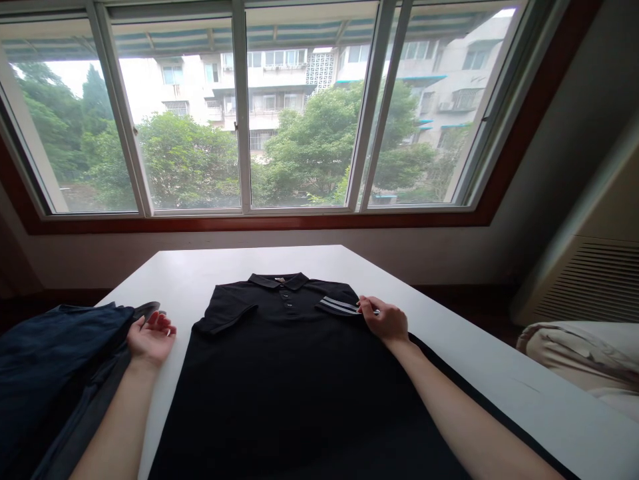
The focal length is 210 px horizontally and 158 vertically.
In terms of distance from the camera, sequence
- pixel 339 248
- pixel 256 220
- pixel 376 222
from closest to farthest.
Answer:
pixel 339 248, pixel 256 220, pixel 376 222

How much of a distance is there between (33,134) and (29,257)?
1307mm

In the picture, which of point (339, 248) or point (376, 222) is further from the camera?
point (376, 222)

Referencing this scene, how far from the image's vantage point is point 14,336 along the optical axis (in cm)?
23.4

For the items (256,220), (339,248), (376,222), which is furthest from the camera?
(376,222)

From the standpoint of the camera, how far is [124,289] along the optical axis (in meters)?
0.491

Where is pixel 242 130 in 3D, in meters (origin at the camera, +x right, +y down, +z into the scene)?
(-0.422, -0.835, 1.113)

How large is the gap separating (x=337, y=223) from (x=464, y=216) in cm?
93.7

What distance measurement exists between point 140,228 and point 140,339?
56.08 inches

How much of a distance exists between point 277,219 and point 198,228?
621mm

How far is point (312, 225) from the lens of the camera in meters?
1.659

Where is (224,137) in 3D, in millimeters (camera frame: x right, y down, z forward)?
(-3099, -4710, 6441)

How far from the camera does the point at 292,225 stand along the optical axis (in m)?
1.626

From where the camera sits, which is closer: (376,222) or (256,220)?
(256,220)

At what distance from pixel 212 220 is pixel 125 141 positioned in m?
0.829

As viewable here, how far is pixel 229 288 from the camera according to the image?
580 millimetres

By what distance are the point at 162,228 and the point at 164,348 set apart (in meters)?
1.383

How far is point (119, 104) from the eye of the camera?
32.82 inches

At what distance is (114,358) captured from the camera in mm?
276

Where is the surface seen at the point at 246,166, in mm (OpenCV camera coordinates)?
(-430, -605, 1204)

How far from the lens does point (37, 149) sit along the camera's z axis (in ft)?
2.752

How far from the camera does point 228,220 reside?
137.6 centimetres
